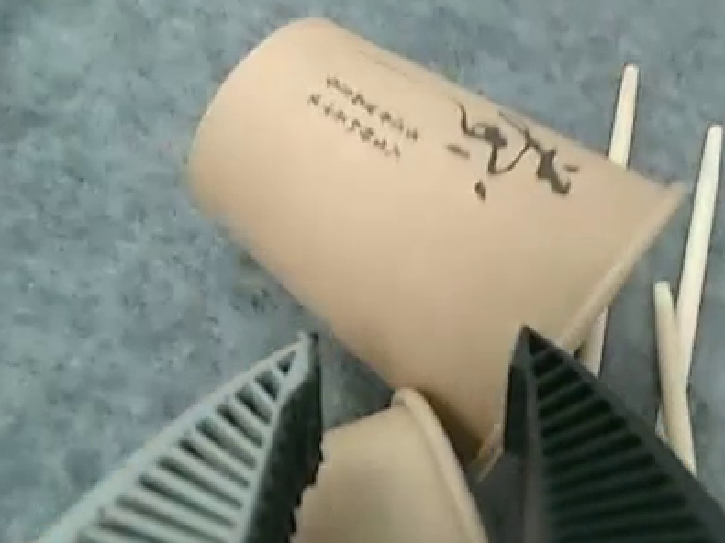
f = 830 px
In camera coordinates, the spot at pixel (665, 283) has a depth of 219 mm.
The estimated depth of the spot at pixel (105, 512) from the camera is 94 mm.
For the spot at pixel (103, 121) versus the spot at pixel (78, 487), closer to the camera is the spot at pixel (78, 487).
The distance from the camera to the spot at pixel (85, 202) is 211 mm.
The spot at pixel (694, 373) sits 212 mm from the camera.
